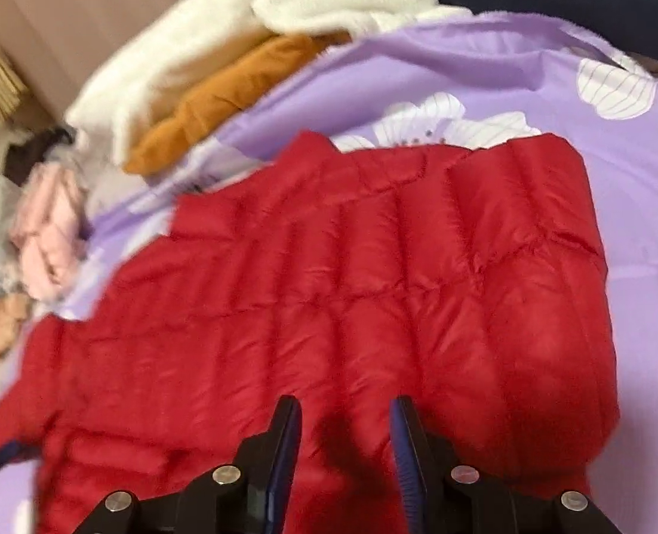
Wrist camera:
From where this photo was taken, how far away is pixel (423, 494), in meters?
Pixel (423, 494) sits about 0.07 m away.
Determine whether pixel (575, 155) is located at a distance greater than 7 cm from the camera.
Yes.
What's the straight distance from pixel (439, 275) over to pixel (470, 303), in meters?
It's about 0.02 m.
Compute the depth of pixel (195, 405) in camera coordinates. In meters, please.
0.17 m from the camera.
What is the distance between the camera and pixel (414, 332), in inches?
I'd say 6 in.
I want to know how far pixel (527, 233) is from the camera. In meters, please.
0.13 m from the camera.
